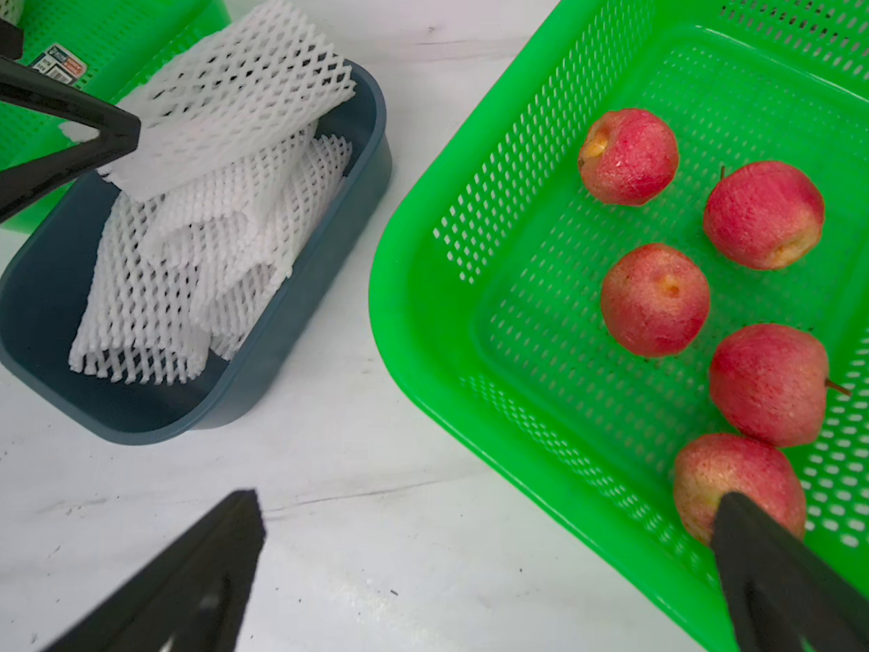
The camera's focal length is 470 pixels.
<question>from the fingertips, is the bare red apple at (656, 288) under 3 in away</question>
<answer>No</answer>
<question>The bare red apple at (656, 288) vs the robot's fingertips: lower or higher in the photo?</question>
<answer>Higher</answer>
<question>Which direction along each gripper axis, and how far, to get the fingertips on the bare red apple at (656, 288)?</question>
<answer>Right 3.5 in, then down 1.4 in, then forward 6.1 in</answer>
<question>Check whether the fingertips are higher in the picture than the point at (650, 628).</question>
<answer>Yes</answer>
